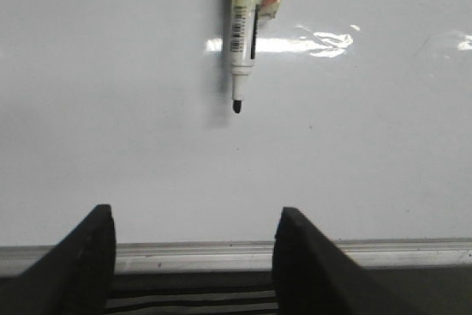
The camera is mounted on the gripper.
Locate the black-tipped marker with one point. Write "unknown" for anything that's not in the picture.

<242, 22>

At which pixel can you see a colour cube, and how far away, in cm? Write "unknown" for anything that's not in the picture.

unknown

